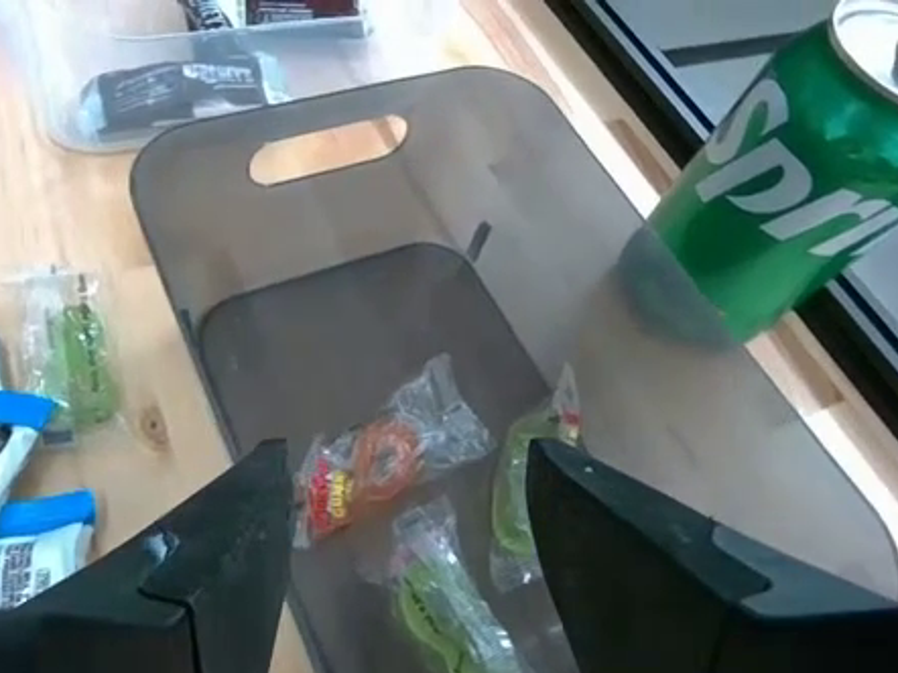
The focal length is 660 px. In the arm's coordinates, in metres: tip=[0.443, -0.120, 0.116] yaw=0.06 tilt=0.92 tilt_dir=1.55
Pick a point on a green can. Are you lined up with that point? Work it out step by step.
Green can: pixel (795, 173)
Where the gripper would land if it went straight down: (358, 613)
Gap right in the image: about 0.122 m
Gap up in the image: about 0.109 m
Image right, in the arm's axes = (cos(yaw), sin(yaw)) = (cos(0.06), sin(0.06)) = (0.998, 0.060)
Image up, in the arm's axes = (-sin(yaw), cos(yaw)) = (-0.060, 0.998)
Move = gap right * image right + gap up * image up = 0.122 * (0.998, 0.060) + 0.109 * (-0.060, 0.998) = (0.115, 0.116) m
New position = tip + move = (0.443, -0.120) + (0.115, 0.116) = (0.558, -0.004) m
Length of the move = sqrt(0.115^2 + 0.116^2) = 0.163 m
Lined up (within 0.02 m)? 0.163 >= 0.02, so no
